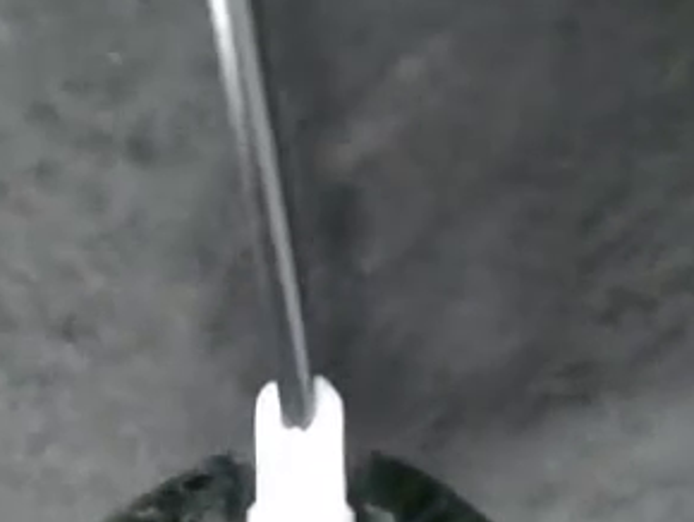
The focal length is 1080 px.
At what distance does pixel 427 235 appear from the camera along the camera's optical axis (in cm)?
10.1

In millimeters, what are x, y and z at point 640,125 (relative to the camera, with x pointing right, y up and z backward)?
(24, 11, -92)

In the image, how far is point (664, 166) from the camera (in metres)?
0.096

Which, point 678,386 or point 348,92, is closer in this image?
point 348,92

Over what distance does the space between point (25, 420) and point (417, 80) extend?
0.061 m

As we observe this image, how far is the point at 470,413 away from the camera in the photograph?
122mm

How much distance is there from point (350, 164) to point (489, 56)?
1.5cm

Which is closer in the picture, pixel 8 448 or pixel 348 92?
pixel 348 92

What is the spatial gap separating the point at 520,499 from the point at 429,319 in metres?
0.039

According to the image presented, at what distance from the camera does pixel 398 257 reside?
0.336ft

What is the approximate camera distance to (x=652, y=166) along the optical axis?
3.77 inches

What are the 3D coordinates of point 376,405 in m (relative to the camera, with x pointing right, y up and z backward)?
(0.003, -0.016, -0.120)

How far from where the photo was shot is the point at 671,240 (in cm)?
10.3

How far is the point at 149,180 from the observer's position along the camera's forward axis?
0.094 metres

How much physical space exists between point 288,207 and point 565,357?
0.128 feet

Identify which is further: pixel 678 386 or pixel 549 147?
pixel 678 386

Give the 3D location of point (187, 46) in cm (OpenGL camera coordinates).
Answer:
(-1.2, 1.6, -8.4)

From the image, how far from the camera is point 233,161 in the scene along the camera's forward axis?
93mm

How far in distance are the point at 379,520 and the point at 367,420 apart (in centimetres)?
1.2

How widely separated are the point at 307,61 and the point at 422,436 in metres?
0.055

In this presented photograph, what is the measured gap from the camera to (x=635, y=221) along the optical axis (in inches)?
3.96
